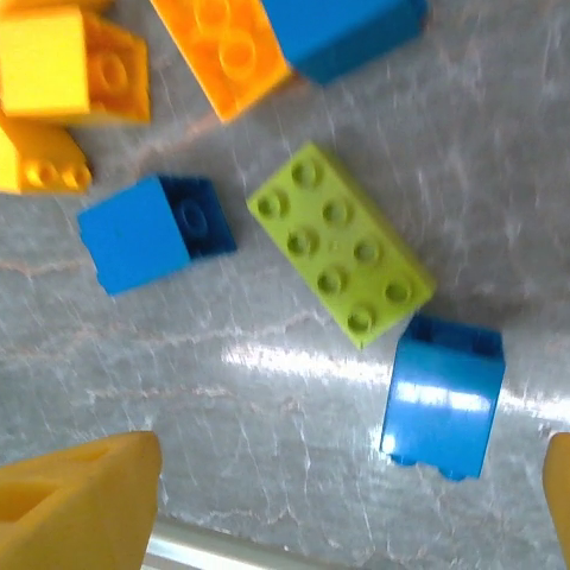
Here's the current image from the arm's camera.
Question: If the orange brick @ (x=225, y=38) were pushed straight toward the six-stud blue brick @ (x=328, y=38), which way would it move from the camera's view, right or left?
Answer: right

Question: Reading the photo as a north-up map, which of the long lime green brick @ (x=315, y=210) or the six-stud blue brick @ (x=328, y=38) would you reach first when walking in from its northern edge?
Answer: the six-stud blue brick

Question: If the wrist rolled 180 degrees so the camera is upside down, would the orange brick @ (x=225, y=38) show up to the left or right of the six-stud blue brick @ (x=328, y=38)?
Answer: right

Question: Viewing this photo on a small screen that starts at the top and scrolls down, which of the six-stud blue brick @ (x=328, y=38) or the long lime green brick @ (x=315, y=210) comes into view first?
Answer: the six-stud blue brick

